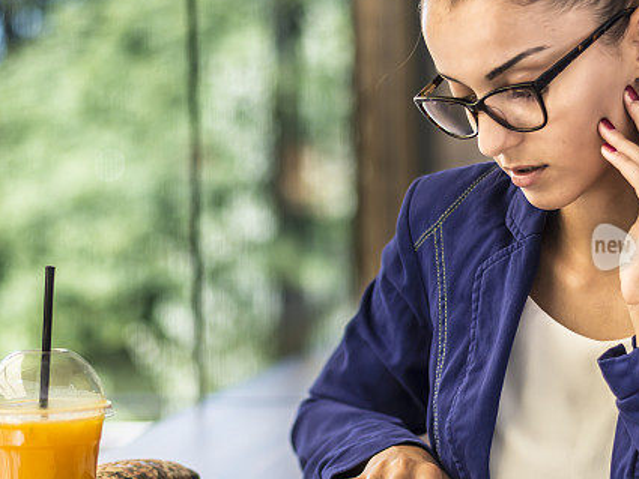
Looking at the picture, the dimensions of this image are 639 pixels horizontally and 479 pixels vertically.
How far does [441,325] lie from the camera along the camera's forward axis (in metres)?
1.34

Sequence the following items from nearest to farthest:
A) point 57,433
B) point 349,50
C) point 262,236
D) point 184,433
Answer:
1. point 57,433
2. point 184,433
3. point 262,236
4. point 349,50

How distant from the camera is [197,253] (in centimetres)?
298

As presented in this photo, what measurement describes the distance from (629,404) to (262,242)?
8.19 ft

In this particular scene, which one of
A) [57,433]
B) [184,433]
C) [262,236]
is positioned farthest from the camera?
[262,236]

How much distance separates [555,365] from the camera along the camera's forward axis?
4.16 feet

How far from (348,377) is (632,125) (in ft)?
1.46

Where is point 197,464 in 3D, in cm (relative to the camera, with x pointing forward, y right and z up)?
(179, -18, -34)

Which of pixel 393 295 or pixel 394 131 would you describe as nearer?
pixel 393 295

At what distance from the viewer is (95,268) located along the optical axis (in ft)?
8.46

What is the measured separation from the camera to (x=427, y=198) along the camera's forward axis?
1.43 m

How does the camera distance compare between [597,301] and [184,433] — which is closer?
[597,301]

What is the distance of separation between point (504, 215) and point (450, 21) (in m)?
0.30

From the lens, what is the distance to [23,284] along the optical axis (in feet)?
6.31

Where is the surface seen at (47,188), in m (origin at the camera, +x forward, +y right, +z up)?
(2.29, -0.51, 0.10)

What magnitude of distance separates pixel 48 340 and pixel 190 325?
188cm

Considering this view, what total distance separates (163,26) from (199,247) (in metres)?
0.54

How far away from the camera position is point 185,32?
2988 millimetres

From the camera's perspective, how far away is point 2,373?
998 millimetres

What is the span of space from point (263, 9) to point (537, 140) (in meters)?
2.49

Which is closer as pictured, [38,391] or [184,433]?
[38,391]

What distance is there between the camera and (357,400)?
140cm

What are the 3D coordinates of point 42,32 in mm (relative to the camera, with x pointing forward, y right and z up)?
(2293, -525, 393)
